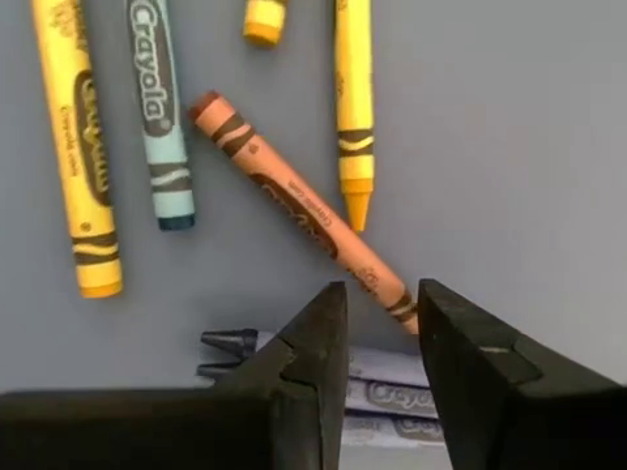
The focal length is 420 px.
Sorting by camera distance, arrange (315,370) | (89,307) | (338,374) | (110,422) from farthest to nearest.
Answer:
(89,307) → (338,374) → (315,370) → (110,422)

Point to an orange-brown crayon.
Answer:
(301, 203)

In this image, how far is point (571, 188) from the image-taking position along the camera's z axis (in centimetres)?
12.5

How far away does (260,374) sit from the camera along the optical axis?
0.062 meters

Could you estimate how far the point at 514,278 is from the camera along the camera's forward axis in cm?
12.6

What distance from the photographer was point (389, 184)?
0.373ft

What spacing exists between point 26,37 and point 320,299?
8.4 cm

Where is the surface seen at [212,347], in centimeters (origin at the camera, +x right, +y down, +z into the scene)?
(-2.6, 2.9, 11.1)

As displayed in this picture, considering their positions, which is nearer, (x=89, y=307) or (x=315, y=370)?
(x=315, y=370)

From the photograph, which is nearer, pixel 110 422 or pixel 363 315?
pixel 110 422

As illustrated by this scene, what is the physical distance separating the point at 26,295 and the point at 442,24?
0.401ft

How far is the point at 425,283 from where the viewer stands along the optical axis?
0.332 ft

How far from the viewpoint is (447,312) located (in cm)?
8.3

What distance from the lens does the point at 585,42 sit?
0.119 m

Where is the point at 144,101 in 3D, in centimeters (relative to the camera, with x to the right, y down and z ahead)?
(-3.7, -2.9, 9.5)

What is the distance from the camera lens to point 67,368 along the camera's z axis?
10.6 centimetres

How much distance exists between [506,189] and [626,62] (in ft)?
0.181

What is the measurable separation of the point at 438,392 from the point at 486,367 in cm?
2.6
